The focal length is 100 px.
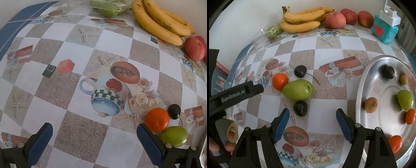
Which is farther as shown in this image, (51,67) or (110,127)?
(51,67)

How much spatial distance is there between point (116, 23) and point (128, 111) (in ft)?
0.70

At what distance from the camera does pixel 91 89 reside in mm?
156

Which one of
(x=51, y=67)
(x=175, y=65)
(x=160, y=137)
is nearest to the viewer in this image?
(x=160, y=137)

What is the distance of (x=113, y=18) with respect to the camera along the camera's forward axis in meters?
0.24

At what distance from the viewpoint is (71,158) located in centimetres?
11.2

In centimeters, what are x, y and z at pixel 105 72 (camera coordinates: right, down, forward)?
(0.3, -1.9, 16.9)

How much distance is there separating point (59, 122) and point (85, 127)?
1.59 inches

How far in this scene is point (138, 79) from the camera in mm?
169

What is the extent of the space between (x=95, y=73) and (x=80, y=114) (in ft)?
0.23

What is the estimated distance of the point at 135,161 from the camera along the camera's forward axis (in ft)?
0.38

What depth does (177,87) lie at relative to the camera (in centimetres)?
17.0

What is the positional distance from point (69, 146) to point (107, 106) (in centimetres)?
8.2

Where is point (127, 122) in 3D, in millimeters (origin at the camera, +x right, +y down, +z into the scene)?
(37, 57, 141)

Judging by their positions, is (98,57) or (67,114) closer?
(67,114)

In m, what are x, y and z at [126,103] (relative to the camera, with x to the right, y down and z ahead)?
(0.035, 0.029, 0.152)

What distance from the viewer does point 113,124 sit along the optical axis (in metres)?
0.14

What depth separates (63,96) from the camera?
0.15 meters

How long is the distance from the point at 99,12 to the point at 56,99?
0.25 m

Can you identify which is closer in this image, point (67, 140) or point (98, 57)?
point (67, 140)

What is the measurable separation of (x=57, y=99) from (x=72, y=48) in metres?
0.10

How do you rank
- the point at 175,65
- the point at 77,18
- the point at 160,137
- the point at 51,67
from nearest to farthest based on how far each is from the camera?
the point at 160,137
the point at 51,67
the point at 175,65
the point at 77,18

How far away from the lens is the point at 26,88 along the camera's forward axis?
0.480 ft
